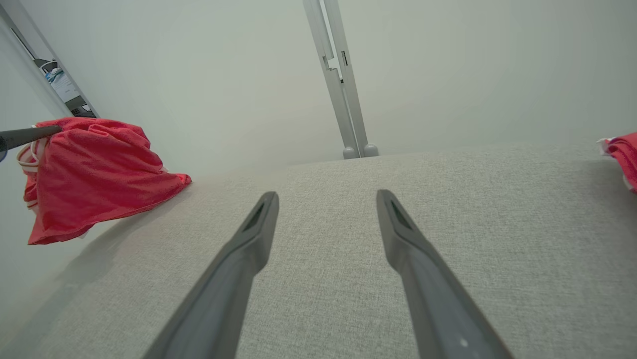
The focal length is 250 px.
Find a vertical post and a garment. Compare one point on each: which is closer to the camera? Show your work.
Vertical post: at (340, 99), depth: about 68.9 cm
Garment: at (95, 169), depth: about 38.7 cm
Comparison: 38.7 < 68.9
Closer to the camera: garment
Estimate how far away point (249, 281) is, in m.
0.075
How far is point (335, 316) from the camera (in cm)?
18.9
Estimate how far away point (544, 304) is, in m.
0.153
